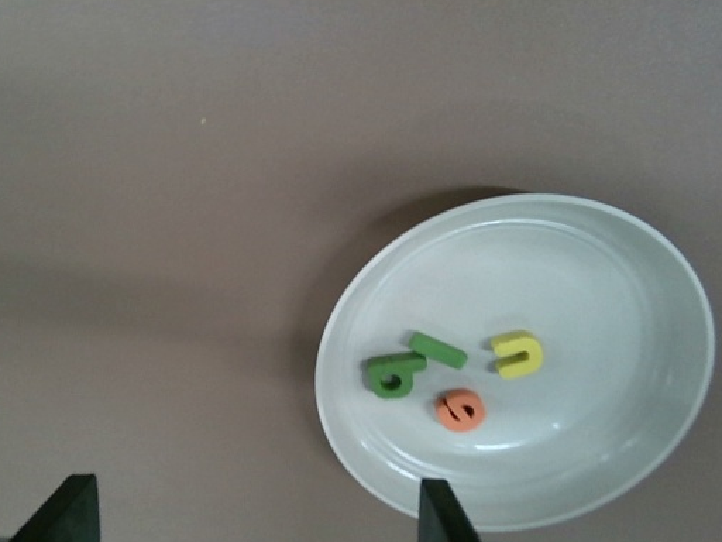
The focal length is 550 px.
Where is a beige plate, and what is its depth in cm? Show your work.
Position in the image: (636, 275)
Opposite edges: (316, 363), (712, 363)
Size in pixels = 712 - 316 = 396 px
Actual size: about 19.4 cm
Depth = focal length * actual size / size in pixels = 550 * 19.4 / 396 = 26.9 cm
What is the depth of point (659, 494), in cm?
32.4
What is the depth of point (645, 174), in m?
0.257
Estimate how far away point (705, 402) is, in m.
0.301
